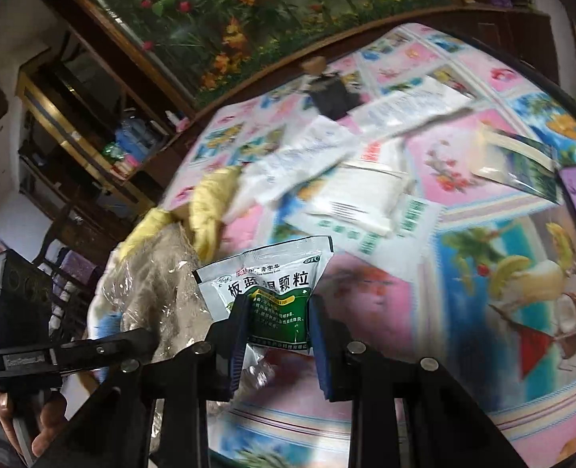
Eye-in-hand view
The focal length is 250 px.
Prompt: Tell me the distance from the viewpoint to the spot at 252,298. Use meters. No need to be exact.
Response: roughly 0.12m

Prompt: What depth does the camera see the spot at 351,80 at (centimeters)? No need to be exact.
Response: roughly 40cm

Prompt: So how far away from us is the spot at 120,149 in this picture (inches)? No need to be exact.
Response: roughly 62in

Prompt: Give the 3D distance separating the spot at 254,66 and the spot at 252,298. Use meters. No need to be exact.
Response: roughly 1.43m

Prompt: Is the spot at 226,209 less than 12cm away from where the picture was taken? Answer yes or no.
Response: no

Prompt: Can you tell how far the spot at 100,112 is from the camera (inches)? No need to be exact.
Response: roughly 62in

